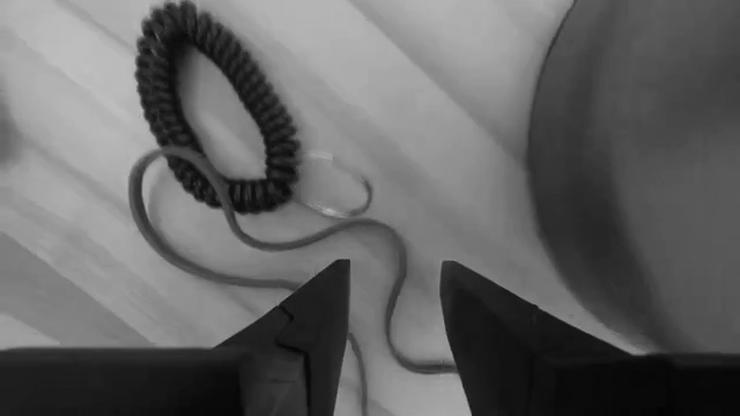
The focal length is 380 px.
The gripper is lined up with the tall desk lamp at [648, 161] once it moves 5.7 centimetres to the right and 3.5 centimetres up.
